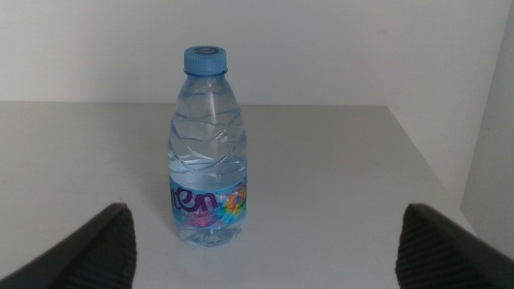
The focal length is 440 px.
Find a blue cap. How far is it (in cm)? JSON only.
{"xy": [204, 57], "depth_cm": 32.0}
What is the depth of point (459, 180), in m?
0.727
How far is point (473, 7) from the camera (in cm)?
59.9
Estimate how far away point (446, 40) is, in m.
0.620
